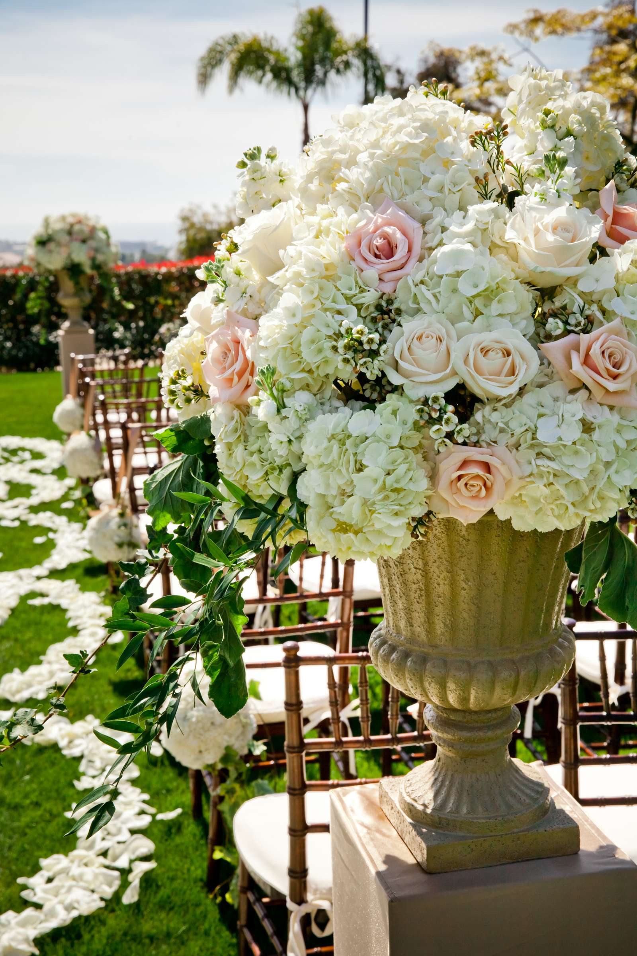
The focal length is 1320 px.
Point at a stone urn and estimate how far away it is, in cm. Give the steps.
Location: (475, 688)
Edges: (473, 866), (475, 522)
Span in pixels = √((475 - 473)² + (866 - 522)²) = 344 px
Real span ≈ 44.0 cm
Distance = focal length · real span / span in pixels = 1320 · 44.0 / 344 = 168.8 cm
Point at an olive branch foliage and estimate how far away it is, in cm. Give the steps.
Location: (199, 614)
Edges: (96, 832), (207, 416)
Span in pixels = √((207 - 96)² + (832 - 416)²) = 431 px
Real span ≈ 51.3 cm
Distance = focal length · real span / span in pixels = 1320 · 51.3 / 431 = 157.1 cm
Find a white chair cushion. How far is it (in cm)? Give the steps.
Location: (275, 843)
Edges: (243, 803), (331, 896)
Span in pixels = √((331 - 243)² + (896 - 803)²) = 128 px
Real span ≈ 22.6 cm
Distance = focal length · real span / span in pixels = 1320 · 22.6 / 128 = 233.1 cm
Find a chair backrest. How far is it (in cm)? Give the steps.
Location: (329, 745)
Edges: (290, 900), (355, 653)
Span in pixels = √((355 - 290)² + (900 - 653)²) = 255 px
Real span ≈ 41.3 cm
Distance = focal length · real span / span in pixels = 1320 · 41.3 / 255 = 213.8 cm
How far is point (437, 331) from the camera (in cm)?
146.8
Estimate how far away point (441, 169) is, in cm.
155.9
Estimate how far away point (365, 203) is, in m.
1.539
